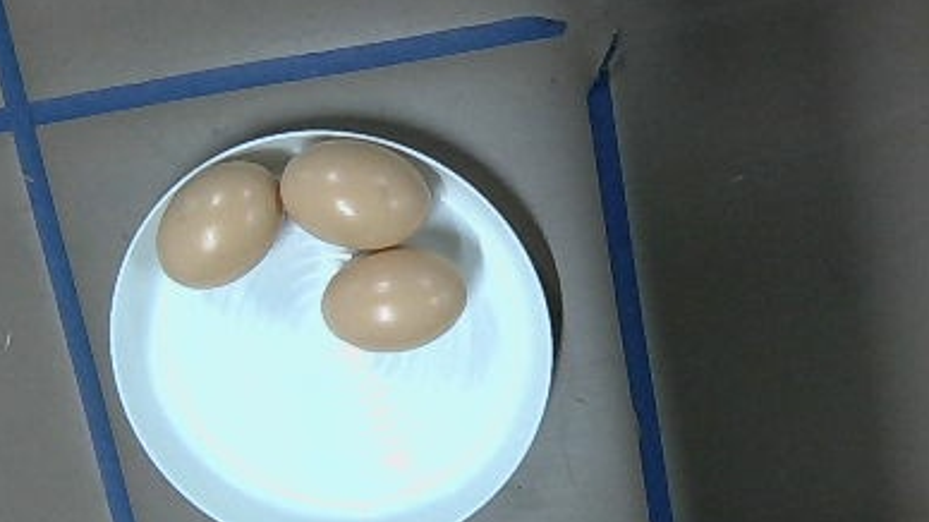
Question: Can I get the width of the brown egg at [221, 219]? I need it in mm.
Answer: 56 millimeters

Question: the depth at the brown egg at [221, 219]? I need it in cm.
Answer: 42.7 centimeters

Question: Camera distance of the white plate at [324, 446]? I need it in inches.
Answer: 18.9 inches

